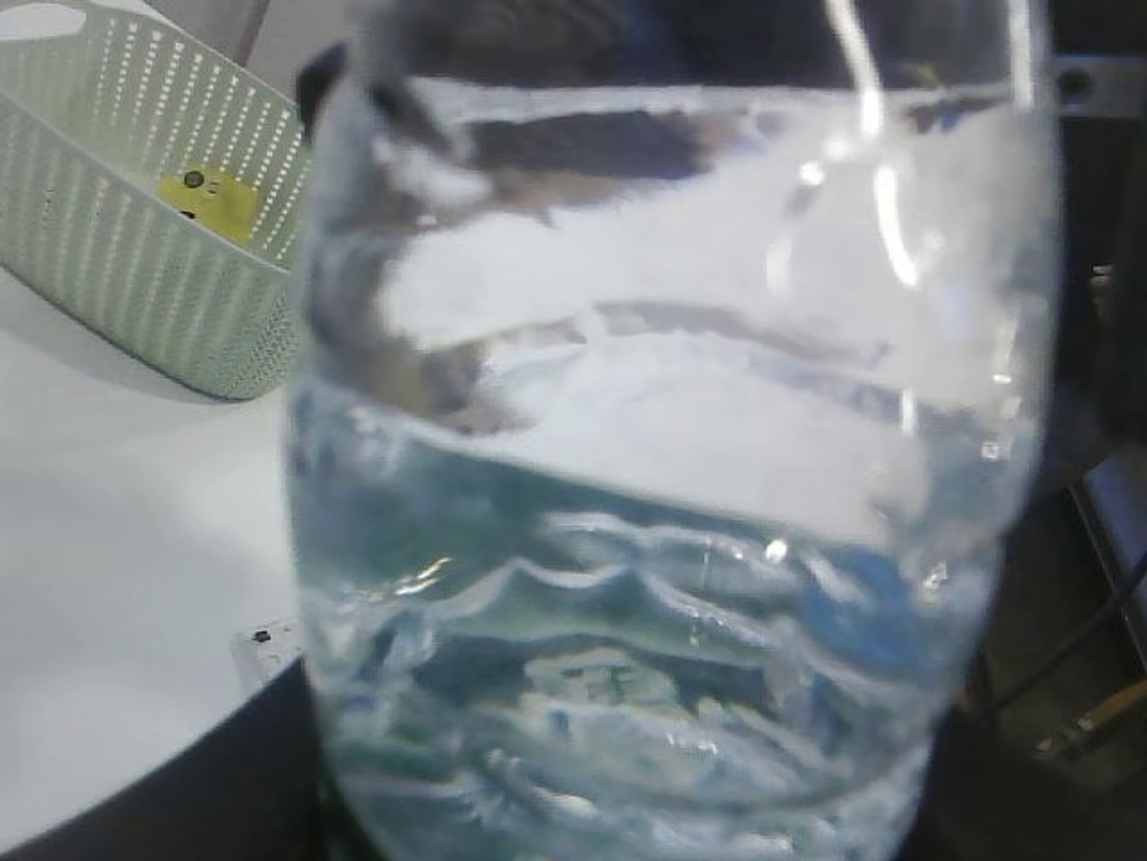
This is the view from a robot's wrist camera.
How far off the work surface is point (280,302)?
7.3cm

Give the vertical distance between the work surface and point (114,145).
2.0cm

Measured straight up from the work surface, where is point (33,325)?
0.0cm

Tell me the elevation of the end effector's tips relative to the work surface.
22.5cm

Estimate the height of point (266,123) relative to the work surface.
6.8cm

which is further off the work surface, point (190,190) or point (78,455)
point (190,190)

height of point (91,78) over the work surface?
5.6cm

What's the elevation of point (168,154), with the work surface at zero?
2.6cm

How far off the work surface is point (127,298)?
3.6cm

